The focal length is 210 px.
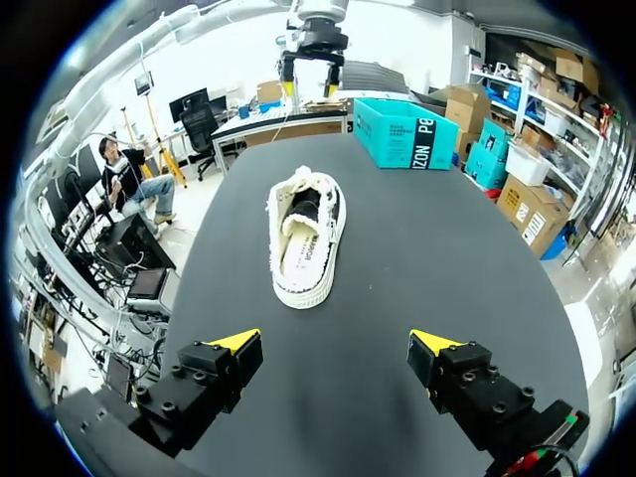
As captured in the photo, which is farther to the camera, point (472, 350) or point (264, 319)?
point (264, 319)

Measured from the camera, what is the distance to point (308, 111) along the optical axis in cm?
121.0

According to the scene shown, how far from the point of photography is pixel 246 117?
1346mm

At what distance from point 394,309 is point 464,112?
214.1cm

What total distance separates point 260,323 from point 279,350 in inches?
1.76

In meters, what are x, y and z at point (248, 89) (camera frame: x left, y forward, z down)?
(1.249, 2.242, -2.454)

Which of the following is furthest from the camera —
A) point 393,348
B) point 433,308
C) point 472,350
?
point 433,308

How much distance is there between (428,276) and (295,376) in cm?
22.3

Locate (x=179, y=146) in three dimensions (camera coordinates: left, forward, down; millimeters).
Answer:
(2654, 2557, -1855)

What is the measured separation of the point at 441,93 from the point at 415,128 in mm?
2214

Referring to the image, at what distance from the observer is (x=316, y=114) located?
1.192m

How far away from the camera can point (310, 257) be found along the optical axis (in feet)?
0.908

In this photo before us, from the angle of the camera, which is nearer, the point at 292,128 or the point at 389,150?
the point at 389,150

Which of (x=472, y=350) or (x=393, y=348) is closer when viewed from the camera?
(x=472, y=350)

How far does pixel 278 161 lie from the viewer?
1.857 ft

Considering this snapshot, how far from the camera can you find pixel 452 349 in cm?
6.7

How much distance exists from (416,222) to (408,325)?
7.99 inches

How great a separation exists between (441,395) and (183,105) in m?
3.272

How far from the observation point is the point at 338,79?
1.110 ft

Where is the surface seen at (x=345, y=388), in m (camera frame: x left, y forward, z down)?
(-0.014, 0.191, 0.145)

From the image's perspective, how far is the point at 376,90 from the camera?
2.328 m

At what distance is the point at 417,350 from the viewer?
0.294 ft

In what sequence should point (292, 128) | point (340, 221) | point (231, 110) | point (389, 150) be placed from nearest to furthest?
1. point (340, 221)
2. point (389, 150)
3. point (292, 128)
4. point (231, 110)
